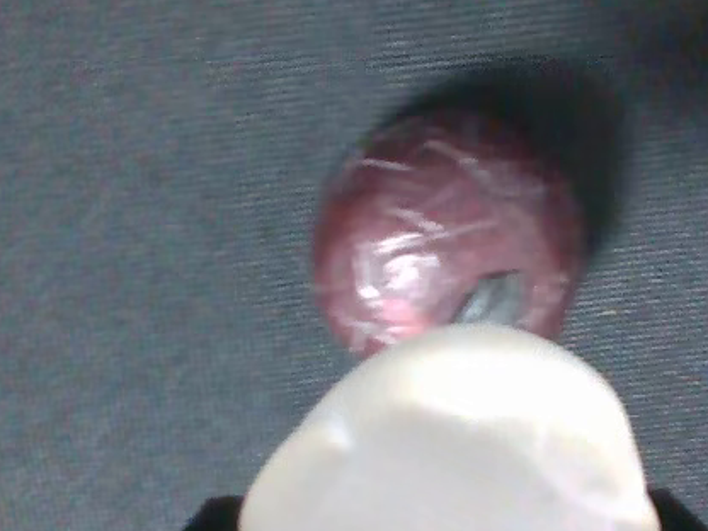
Where along the depth axis is the point at (596, 342), counting from the camera, in cm? 26.3cm
Where along the depth axis is the point at (220, 9), counting from the camera, in cm? 24.3cm
Where along the depth axis is the point at (686, 375), counting from the camera, in cm? 26.5cm
Where along the depth axis is the point at (441, 256), counting from the camera, in cm? 20.3cm
